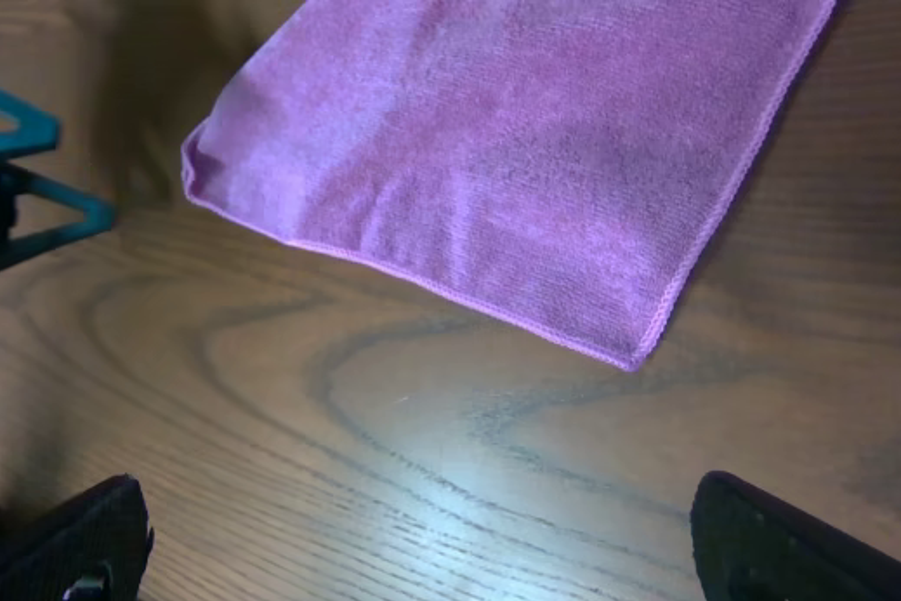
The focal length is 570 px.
Could you estimate how far the purple cloth at (495, 146) is from the camera in inches?
=> About 10.2 in.
how much do we translate the arm in the plane normal to the approach direction to target the purple cloth at (495, 146)
In inches, please.
=> Right by 1.5 in / up by 1.3 in.
